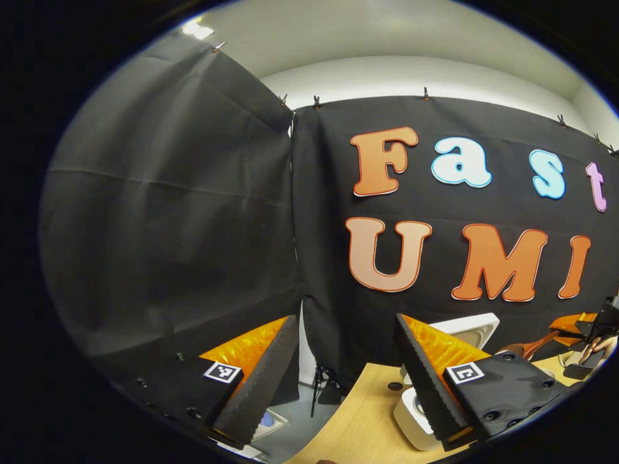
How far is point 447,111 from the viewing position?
56.4 centimetres

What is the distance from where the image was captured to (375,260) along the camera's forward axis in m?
0.755

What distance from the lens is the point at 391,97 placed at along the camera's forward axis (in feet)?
2.302

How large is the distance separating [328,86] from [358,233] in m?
0.945

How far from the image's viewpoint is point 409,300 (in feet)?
2.179

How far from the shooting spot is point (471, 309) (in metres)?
0.516

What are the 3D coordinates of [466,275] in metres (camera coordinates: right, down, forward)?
(0.525, 0.171, 0.536)

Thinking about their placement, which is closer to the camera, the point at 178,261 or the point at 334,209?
the point at 178,261

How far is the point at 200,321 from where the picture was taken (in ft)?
1.427

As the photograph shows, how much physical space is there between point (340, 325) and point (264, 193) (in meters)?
0.754

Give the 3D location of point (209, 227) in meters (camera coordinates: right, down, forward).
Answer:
(-0.280, -0.016, 0.530)

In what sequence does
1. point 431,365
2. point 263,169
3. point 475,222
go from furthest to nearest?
point 263,169
point 475,222
point 431,365

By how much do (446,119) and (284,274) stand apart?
987mm

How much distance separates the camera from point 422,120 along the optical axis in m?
0.631

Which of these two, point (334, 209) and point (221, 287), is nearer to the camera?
point (221, 287)

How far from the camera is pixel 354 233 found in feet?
2.649

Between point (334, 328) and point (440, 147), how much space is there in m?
1.013

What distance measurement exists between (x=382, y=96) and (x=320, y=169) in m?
0.516

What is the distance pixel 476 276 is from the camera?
1.682 feet

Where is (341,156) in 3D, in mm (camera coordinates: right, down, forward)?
(129, -374, 831)

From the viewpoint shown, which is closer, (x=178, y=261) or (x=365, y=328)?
(x=178, y=261)

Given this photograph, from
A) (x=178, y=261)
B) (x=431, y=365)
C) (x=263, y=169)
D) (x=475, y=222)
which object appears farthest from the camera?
(x=263, y=169)

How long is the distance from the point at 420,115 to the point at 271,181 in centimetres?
70.5
